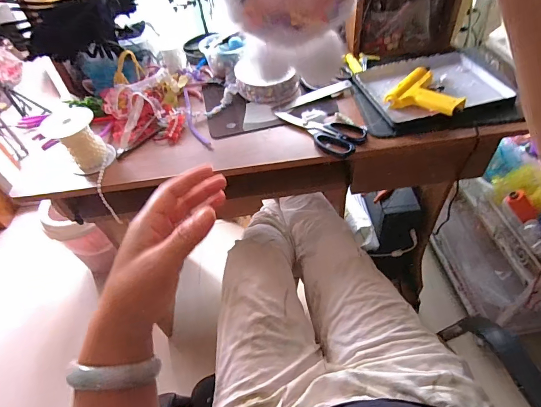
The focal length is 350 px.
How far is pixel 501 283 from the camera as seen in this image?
2.914ft

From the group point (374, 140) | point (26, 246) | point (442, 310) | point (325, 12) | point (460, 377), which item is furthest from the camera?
point (26, 246)

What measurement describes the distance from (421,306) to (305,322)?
65.7 centimetres

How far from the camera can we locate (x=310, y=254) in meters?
0.626

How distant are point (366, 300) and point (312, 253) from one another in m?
0.131

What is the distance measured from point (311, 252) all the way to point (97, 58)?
0.544m

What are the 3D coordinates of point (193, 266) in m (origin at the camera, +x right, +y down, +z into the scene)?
(-0.288, 0.233, 1.300)

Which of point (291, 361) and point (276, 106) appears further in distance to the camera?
point (276, 106)

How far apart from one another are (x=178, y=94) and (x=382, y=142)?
0.416 meters

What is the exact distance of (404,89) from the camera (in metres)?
0.611

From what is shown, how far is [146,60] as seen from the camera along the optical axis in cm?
74.4

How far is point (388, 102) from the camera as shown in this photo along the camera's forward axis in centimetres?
62.3

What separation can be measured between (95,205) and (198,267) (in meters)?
0.681

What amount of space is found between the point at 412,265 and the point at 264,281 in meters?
0.676

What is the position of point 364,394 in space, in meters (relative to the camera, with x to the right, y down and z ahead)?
(0.129, 0.260, 0.471)

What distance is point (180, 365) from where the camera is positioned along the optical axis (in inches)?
42.77

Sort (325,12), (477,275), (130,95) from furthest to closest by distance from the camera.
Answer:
(477,275), (130,95), (325,12)

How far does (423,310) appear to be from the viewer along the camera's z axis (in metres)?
1.069

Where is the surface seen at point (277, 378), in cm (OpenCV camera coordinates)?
(1.0, 24.6, 49.0)

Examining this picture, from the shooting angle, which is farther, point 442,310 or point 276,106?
point 442,310

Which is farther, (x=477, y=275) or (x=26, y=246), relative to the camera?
(x=26, y=246)

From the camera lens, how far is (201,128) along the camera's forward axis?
659 mm

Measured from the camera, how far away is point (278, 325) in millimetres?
522
